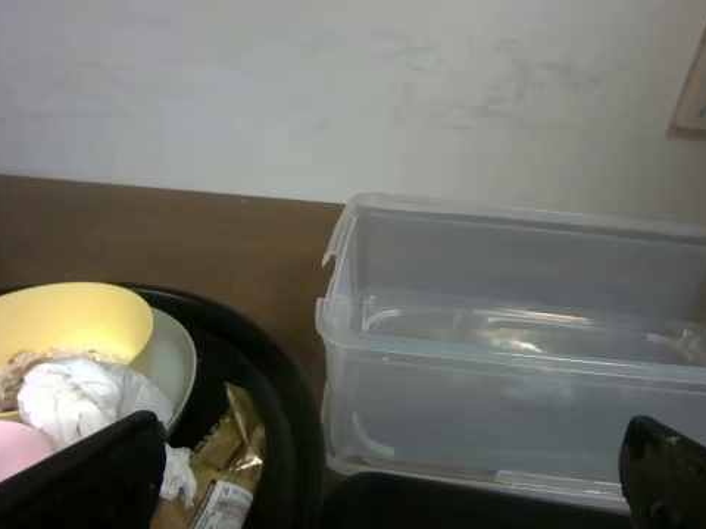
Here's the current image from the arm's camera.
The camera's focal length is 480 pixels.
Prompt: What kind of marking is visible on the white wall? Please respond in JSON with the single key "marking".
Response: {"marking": "faint grey smudges"}

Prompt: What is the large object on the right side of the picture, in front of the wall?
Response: It is a clear plastic container without a lid.

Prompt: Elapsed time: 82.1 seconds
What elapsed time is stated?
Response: The stated elapsed time is 82.1 seconds.

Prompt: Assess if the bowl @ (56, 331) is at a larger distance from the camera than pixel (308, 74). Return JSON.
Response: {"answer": false}

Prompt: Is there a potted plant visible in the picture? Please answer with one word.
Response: No

